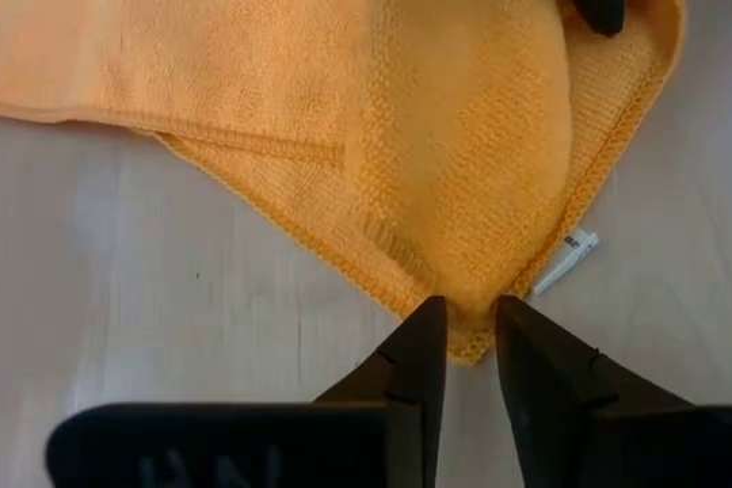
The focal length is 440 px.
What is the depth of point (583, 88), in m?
0.131
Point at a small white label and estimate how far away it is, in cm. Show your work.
Pixel: (571, 258)
Edge pixels: (532, 287), (592, 232)
Span in the image = sqrt((592 - 532)^2 + (287 - 232)^2) = 81 px
Actual span: about 2.3 cm
Distance from the camera = focal length * actual span / span in the image = 440 * 2.3 / 81 = 12.5 cm
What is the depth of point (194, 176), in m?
0.164
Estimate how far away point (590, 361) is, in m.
0.073
